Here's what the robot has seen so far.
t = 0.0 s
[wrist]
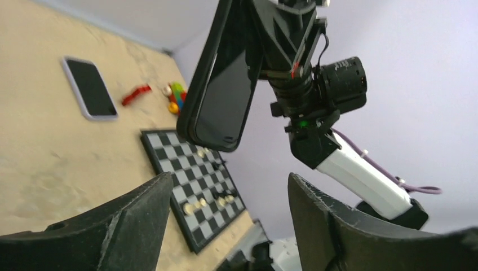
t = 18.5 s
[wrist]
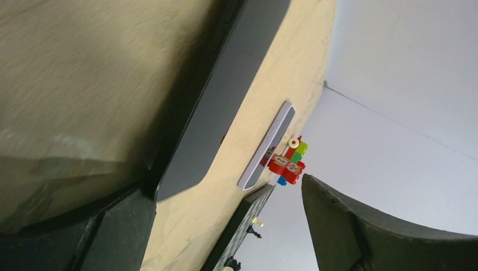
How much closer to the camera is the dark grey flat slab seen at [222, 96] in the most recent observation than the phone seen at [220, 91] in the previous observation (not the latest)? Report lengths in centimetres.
5.0

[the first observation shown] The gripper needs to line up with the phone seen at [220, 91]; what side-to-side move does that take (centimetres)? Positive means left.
1.0

